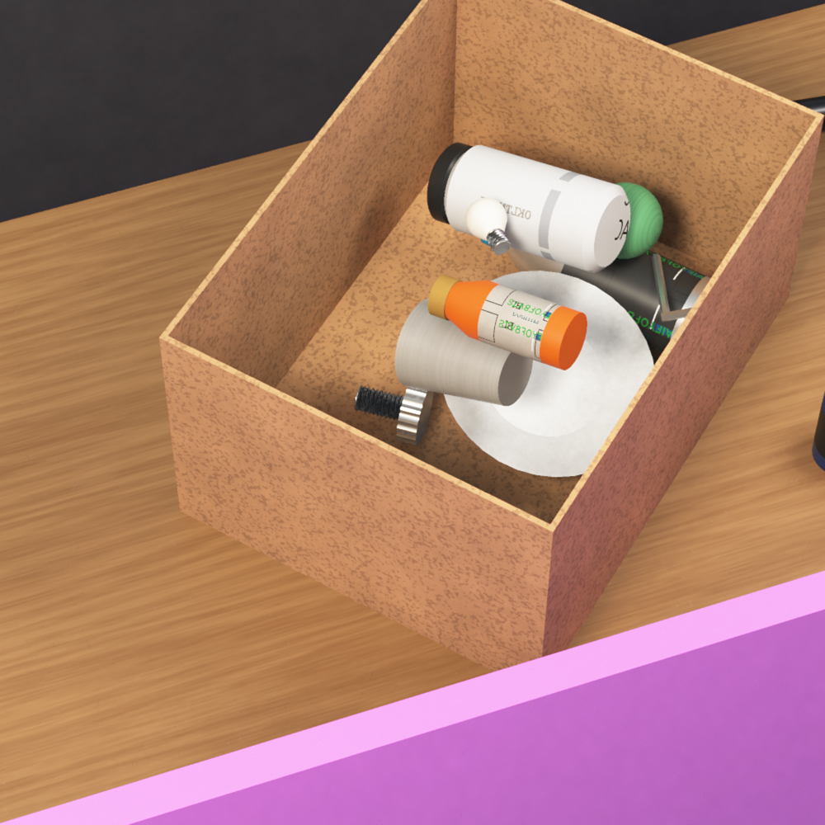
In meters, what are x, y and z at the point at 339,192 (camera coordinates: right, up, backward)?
(-0.053, 0.161, -2.064)

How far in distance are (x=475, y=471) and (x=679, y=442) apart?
0.154 meters

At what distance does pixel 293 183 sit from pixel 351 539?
252 millimetres

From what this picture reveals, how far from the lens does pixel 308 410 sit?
1.854 m

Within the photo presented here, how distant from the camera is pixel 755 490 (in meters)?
2.081

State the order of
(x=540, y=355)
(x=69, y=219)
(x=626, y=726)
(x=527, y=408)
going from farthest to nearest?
(x=69, y=219), (x=527, y=408), (x=540, y=355), (x=626, y=726)

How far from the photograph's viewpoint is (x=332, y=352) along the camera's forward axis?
7.034 feet

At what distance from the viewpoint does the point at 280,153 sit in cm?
225.6

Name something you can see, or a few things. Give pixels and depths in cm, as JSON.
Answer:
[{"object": "bulb", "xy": [488, 223], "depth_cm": 201.8}, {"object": "hex key", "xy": [662, 293], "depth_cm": 208.0}]

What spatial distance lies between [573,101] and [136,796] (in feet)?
3.081

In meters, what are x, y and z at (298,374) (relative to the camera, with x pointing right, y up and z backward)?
(-0.086, 0.029, -2.133)

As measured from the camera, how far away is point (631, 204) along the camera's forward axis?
6.797ft

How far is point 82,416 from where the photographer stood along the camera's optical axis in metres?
2.114

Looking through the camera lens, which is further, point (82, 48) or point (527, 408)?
point (82, 48)

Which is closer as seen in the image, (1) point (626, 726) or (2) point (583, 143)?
(1) point (626, 726)

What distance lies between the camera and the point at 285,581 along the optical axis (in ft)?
6.679

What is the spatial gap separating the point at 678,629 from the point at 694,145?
0.782 meters

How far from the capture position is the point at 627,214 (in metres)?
2.050
